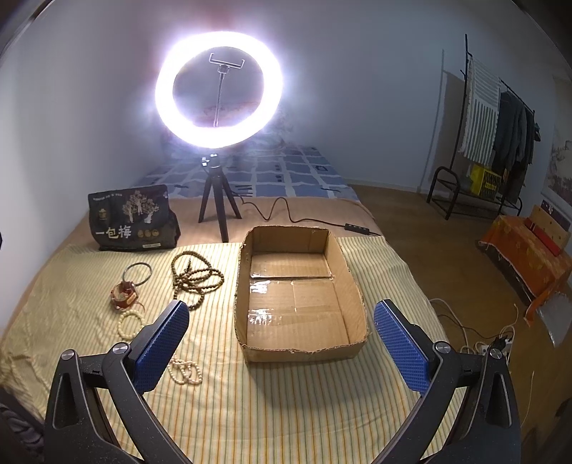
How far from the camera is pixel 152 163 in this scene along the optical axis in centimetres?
104.0

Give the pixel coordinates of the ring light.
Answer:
[219, 85]

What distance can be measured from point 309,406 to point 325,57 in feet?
6.303

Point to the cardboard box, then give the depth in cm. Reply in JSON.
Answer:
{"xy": [302, 299], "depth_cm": 36.8}

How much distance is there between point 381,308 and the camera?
0.099m

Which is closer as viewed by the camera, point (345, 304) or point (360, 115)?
point (345, 304)

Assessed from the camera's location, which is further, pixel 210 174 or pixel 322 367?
pixel 210 174

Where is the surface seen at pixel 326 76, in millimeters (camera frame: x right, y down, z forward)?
(348, -1244, 1340)

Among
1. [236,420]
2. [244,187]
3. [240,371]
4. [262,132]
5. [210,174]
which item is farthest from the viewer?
[262,132]

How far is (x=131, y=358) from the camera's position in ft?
0.189

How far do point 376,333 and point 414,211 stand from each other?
1.548 metres

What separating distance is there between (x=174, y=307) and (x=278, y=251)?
37.7 cm

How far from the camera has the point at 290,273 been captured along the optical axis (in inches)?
16.32

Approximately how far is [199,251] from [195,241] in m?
0.047

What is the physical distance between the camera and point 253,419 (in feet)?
0.658

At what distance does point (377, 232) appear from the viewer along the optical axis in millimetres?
586

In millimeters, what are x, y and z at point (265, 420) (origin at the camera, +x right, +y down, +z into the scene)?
(-20, 226, 200)

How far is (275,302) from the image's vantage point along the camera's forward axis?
35.7 centimetres

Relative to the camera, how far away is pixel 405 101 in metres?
1.406
